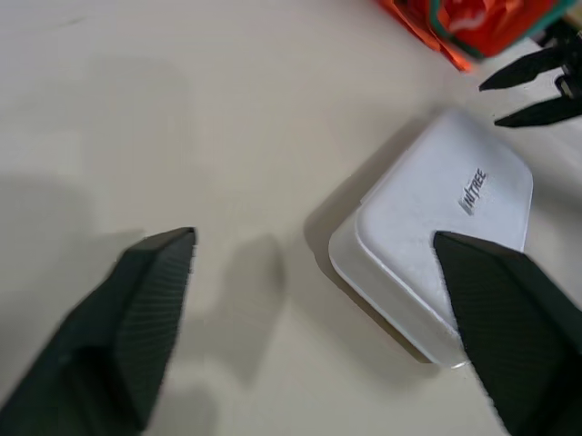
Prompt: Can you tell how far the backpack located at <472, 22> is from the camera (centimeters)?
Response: 37 centimeters.

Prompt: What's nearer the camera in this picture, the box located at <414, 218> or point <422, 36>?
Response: The box located at <414, 218>.

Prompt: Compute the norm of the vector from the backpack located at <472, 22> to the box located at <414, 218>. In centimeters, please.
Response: 32 centimeters.

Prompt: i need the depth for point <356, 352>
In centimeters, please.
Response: 15 centimeters.

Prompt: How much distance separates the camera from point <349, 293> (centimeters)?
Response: 17 centimeters.

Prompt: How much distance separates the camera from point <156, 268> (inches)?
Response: 3 inches.

